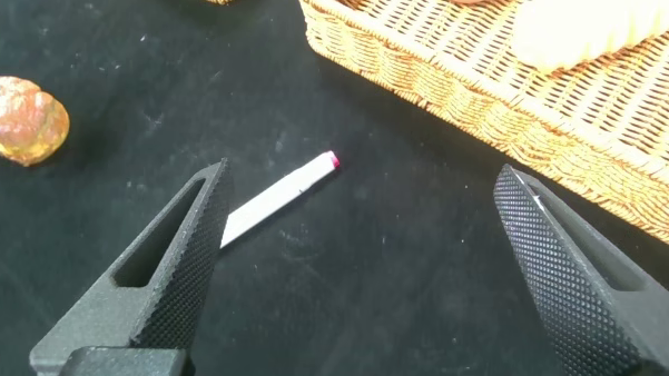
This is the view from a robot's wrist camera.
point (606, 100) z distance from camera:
26.7 centimetres
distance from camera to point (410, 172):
28.1 centimetres
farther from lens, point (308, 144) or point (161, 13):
Point (161, 13)
